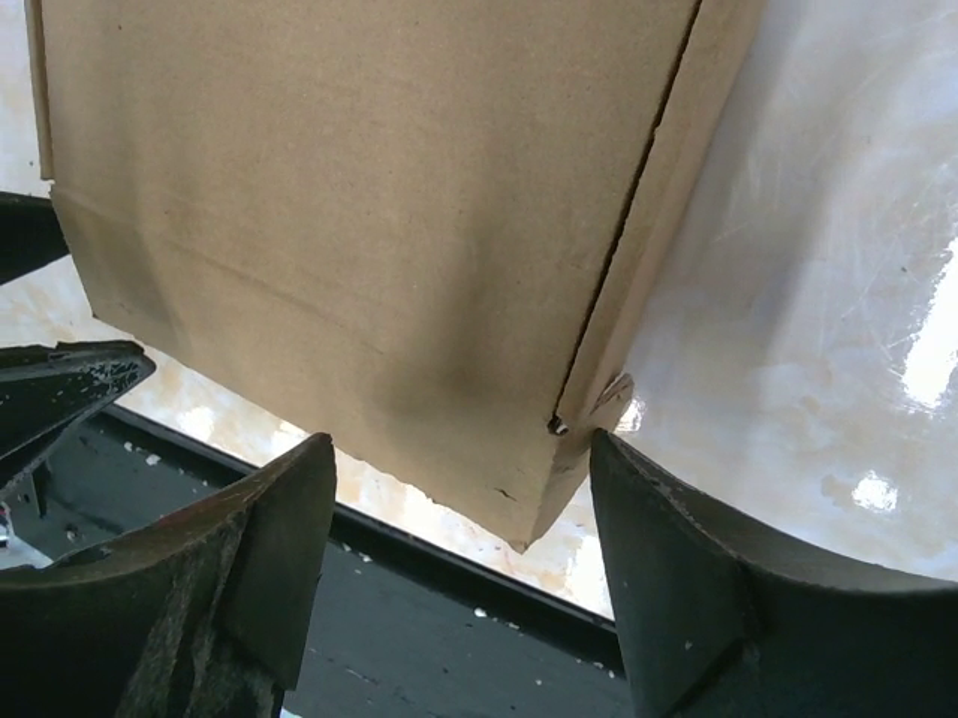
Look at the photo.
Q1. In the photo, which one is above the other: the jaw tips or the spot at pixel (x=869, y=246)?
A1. the spot at pixel (x=869, y=246)

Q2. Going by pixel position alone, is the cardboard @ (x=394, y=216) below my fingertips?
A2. no

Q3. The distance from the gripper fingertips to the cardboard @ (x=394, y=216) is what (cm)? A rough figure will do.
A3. ~6 centimeters

